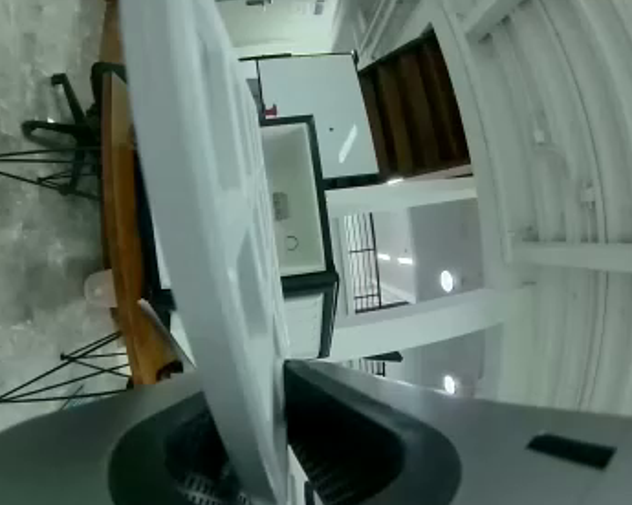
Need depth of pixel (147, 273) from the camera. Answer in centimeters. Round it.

64

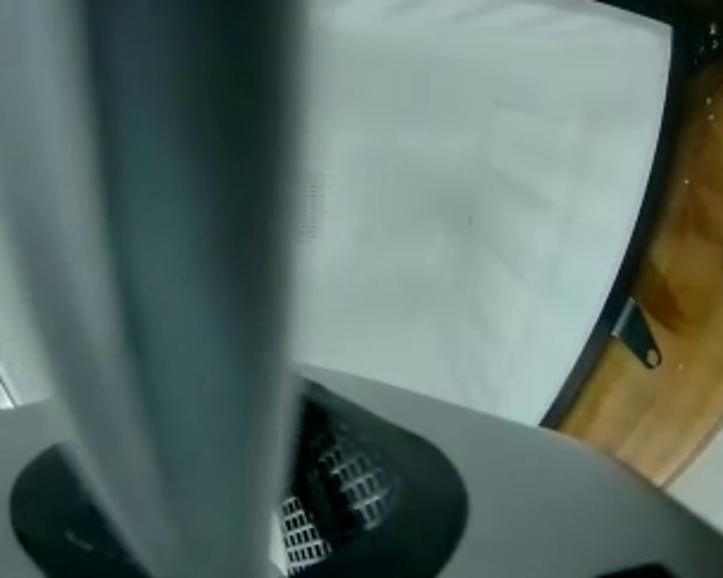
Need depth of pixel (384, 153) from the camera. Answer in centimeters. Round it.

35

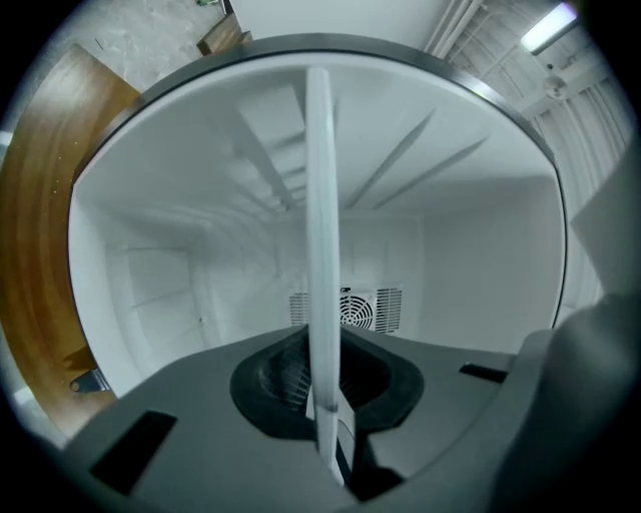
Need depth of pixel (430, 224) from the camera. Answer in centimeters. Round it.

21

